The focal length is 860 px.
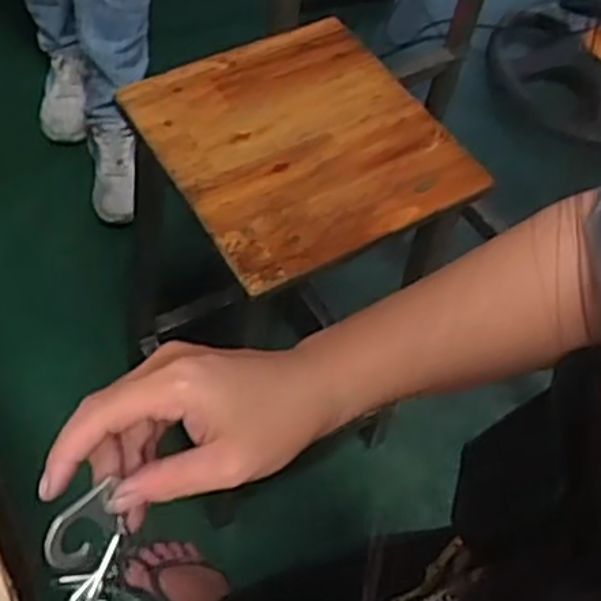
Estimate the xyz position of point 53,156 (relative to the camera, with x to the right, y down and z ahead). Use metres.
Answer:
(-0.510, -0.299, 1.748)

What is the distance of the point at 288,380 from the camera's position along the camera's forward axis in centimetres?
39.4

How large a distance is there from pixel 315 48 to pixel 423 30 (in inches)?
55.24

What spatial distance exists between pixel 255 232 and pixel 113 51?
91.0cm

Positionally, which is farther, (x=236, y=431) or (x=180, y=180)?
(x=180, y=180)

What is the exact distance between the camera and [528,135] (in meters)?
2.201

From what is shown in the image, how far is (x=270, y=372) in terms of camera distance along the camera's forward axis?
15.42 inches

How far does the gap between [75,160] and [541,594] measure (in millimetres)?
1563

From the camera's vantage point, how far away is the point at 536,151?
7.270ft

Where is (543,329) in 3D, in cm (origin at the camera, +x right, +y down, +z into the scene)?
(12.2, 1.4, 44.7)

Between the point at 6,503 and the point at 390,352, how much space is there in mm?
804

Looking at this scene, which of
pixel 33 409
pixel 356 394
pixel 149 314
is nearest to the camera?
pixel 356 394

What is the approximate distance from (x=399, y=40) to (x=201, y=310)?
1205 millimetres

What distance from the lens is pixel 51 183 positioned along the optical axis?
5.472 feet

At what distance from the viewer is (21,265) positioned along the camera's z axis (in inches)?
59.34

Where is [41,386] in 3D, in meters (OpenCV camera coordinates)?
(-0.385, 0.128, 1.260)

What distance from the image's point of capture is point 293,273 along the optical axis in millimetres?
830

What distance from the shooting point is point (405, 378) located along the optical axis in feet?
1.401

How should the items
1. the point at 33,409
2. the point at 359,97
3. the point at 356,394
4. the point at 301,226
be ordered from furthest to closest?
1. the point at 33,409
2. the point at 359,97
3. the point at 301,226
4. the point at 356,394

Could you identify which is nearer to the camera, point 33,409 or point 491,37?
point 33,409

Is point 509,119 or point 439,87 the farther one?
point 509,119

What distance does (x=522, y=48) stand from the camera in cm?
220.4

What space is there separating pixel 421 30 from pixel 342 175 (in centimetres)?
157.6
